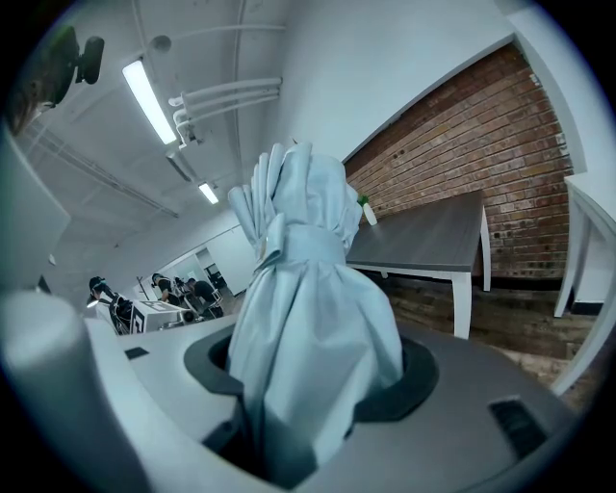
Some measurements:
From where the picture was taken, pixel (407, 290) is about 1.3 metres away.
The scene depth at pixel (255, 132) is 2.4 metres.
The camera sees pixel (219, 125) at a depth of 1.9 metres.
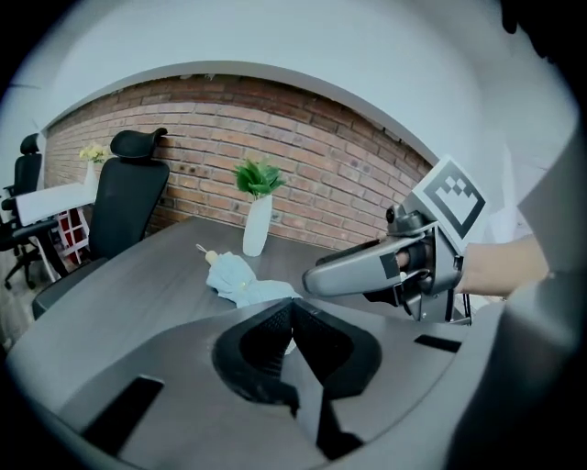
From where the picture was taken, pixel (402, 254) is about 0.1 metres away.
The scene depth at pixel (182, 244) is 0.4 metres.
The camera sees pixel (280, 207) at a depth of 0.6 metres.
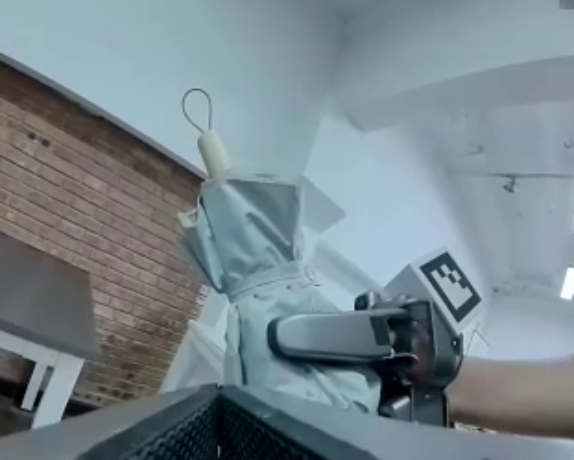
From where the picture was taken, pixel (24, 191) is about 0.9 metres away.
The scene depth at the umbrella at (250, 246) is 0.2 metres.
The camera sees pixel (416, 152) at a depth of 2.5 metres.
